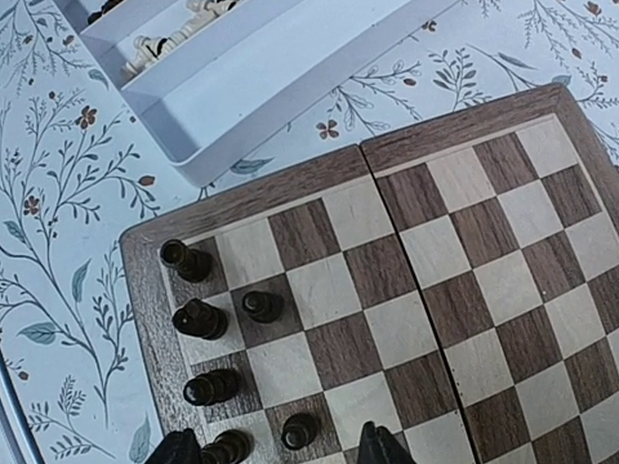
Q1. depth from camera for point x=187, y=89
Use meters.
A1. It's 0.282m away.

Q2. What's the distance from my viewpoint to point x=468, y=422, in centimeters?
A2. That's 18.7cm.

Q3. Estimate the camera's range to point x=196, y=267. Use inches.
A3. 8.3in.

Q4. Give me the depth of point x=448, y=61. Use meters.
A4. Somewhere near 0.274m.

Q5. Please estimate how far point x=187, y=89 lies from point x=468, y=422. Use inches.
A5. approx 10.4in

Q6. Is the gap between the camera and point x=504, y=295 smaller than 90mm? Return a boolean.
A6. False

